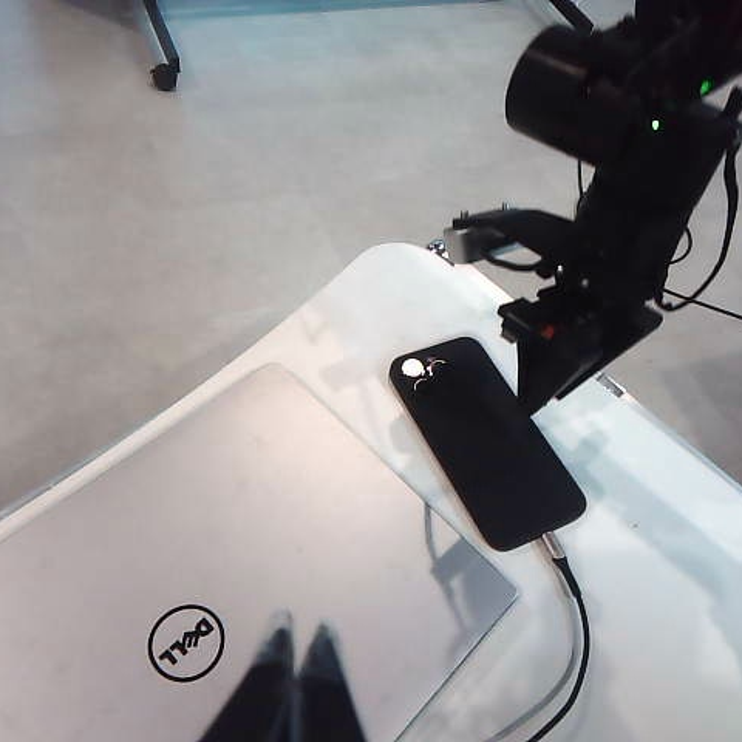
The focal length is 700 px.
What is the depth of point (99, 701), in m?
0.359
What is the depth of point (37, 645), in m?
0.368
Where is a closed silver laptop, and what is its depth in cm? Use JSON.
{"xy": [187, 574], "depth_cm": 40.2}
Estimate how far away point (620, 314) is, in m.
0.411
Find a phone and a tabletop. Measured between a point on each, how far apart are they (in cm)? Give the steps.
Phone: at (487, 441), depth ≈ 50.1 cm
Tabletop: at (696, 541), depth ≈ 48.8 cm
Gap across the image ≈ 15.7 cm
Depth gap = 50.1 - 48.8 = 1.3 cm
Total distance = √(gap across the image² + depth gap²) = √(15.7² + 1.3²) = 15.8 cm
